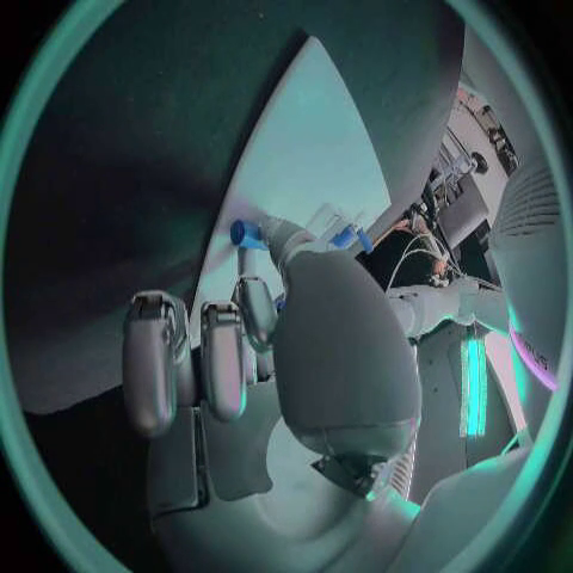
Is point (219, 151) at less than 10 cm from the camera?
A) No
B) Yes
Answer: B) Yes
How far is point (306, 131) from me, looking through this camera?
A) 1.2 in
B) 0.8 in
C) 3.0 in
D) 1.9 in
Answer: C) 3.0 in
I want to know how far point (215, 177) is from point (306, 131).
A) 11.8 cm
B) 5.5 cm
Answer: B) 5.5 cm
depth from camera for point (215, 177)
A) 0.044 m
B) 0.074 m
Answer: B) 0.074 m
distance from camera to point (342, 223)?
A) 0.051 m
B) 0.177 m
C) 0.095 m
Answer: B) 0.177 m
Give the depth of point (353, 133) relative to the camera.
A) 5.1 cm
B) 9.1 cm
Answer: B) 9.1 cm
